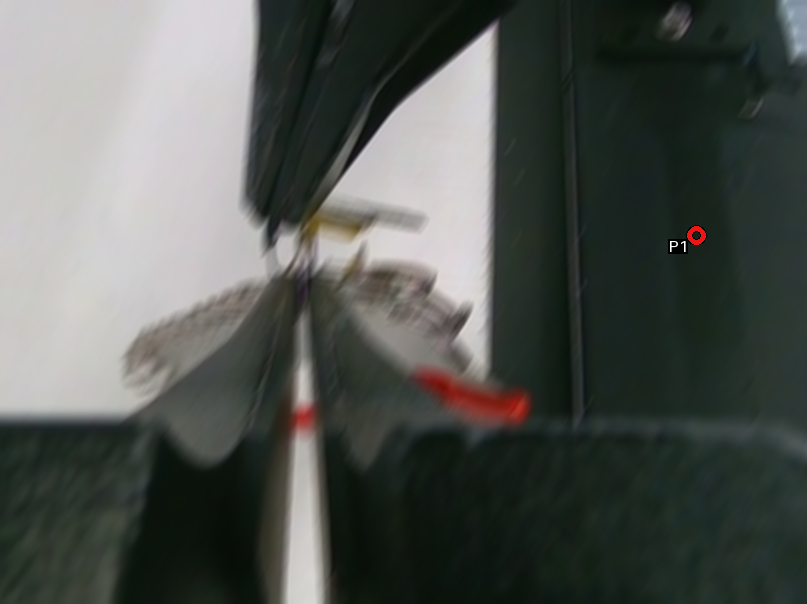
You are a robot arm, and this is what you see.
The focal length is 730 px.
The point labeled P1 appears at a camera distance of 0.307 metres.
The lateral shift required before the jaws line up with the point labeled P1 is 0.165 metres right.
